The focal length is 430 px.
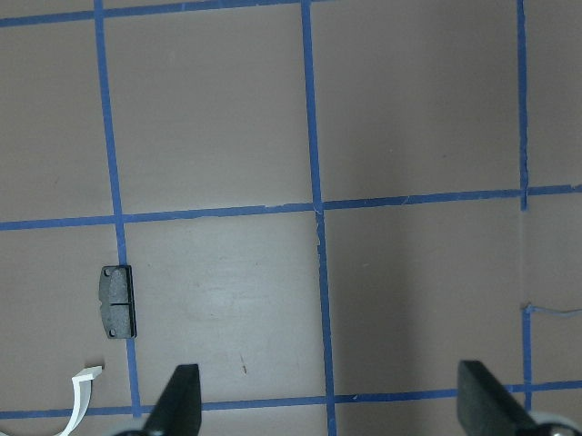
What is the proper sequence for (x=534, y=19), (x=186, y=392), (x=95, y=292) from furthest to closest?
(x=95, y=292) → (x=534, y=19) → (x=186, y=392)

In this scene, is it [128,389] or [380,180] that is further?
[128,389]

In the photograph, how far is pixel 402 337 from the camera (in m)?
0.528

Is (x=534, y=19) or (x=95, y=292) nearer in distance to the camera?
(x=534, y=19)

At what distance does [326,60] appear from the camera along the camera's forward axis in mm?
491

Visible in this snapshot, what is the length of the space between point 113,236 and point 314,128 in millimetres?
277

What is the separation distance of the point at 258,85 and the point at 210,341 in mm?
319

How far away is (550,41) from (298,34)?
0.282 meters

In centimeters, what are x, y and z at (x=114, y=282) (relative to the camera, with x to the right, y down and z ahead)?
(-22.6, 8.1, 52.1)

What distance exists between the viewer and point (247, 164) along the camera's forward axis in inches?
19.98

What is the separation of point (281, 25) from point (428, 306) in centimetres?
37.6

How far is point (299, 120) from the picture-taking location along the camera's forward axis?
0.500 m

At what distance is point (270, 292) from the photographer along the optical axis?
0.525m

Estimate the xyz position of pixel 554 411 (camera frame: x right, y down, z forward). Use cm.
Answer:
(32.6, 24.8, 53.9)

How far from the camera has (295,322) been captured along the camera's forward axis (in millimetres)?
529

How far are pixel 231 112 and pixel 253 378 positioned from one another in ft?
1.084

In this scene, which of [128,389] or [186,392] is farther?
[128,389]

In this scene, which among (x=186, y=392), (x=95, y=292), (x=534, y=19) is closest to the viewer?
(x=186, y=392)

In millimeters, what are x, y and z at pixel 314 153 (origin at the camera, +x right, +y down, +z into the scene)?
(19, -75, 505)

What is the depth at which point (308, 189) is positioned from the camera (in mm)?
510

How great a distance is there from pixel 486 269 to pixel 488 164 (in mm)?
125

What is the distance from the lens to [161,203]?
1.690 feet

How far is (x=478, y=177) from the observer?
498 millimetres
